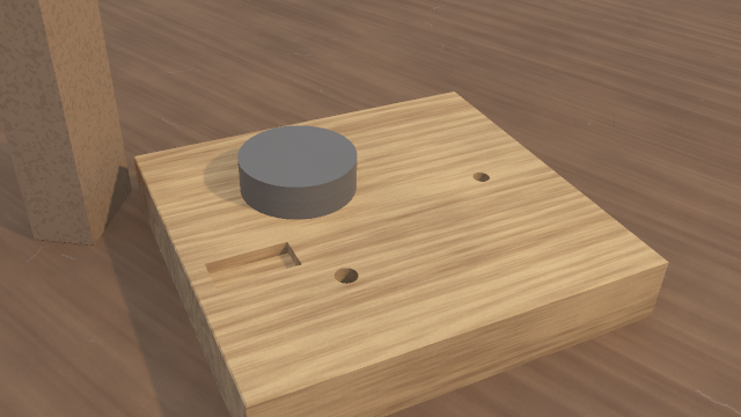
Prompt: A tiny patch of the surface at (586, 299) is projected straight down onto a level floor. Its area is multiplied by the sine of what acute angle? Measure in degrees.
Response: 0 degrees

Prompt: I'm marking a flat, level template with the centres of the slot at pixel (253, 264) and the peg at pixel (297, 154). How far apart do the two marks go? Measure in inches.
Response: 1.9 inches

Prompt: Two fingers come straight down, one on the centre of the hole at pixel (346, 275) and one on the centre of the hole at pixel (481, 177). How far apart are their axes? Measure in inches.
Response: 3.1 inches

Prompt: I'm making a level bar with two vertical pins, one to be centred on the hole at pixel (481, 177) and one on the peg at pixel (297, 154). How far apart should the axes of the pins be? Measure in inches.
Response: 2.7 inches

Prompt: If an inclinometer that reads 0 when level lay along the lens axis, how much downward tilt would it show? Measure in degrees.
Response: 35 degrees

